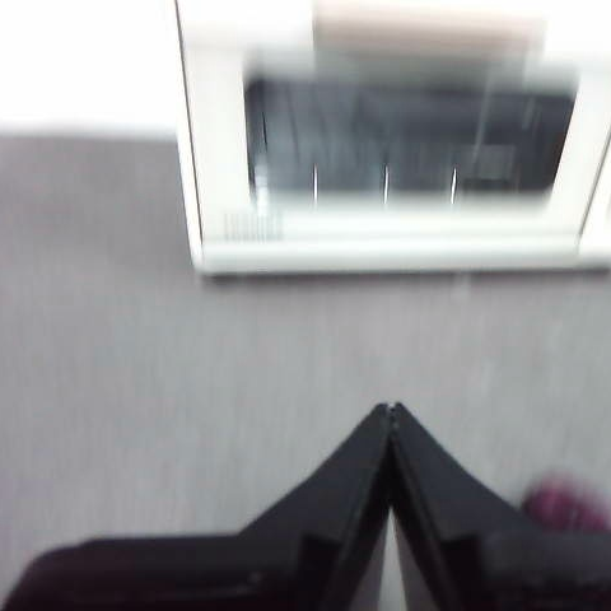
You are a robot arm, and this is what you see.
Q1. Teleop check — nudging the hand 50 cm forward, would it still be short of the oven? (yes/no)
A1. No

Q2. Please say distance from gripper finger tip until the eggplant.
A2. 21.4 cm

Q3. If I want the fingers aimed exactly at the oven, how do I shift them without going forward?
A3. 1.4 cm to the right and 3.9 cm up

